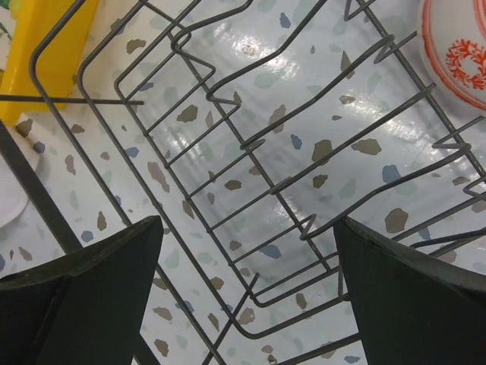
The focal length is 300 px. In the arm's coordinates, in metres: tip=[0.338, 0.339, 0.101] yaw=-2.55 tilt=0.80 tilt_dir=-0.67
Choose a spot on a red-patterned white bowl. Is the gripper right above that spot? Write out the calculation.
Red-patterned white bowl: pixel (452, 24)
Spot straight below the gripper: (280, 197)
Error right in the image ≈ 0.094 m
Error up in the image ≈ 0.096 m
Image right, in the arm's axes = (cos(yaw), sin(yaw)) = (cos(-2.55), sin(-2.55)) = (-0.830, -0.558)
Image up, in the arm's axes = (-sin(yaw), cos(yaw)) = (0.558, -0.830)
Move = error right × image right + error up × image up = 0.094 × (-0.830, -0.558) + 0.096 × (0.558, -0.830) = (-0.024, -0.132) m
Target = tip + move = (0.338, 0.339) + (-0.024, -0.132) = (0.314, 0.207) m
Distance to move = √((-0.024)² + (-0.132)²) = 0.134 m
Lined up (within 0.02 m)? 0.134 ≥ 0.02, so no
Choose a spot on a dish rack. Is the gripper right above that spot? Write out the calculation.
Dish rack: pixel (452, 144)
Spot straight below the gripper: (280, 197)
Error right in the image ≈ 0.112 m
Error up in the image ≈ 0.040 m
Image right, in the arm's axes = (cos(yaw), sin(yaw)) = (cos(-2.55), sin(-2.55)) = (-0.830, -0.558)
Image up, in the arm's axes = (-sin(yaw), cos(yaw)) = (0.558, -0.830)
Move = error right × image right + error up × image up = 0.112 × (-0.830, -0.558) + 0.040 × (0.558, -0.830) = (-0.071, -0.096) m
Target = tip + move = (0.338, 0.339) + (-0.071, -0.096) = (0.267, 0.243) m
Distance to move = √((-0.071)² + (-0.096)²) = 0.119 m
Lined up (within 0.02 m)? 0.119 ≥ 0.02, so no
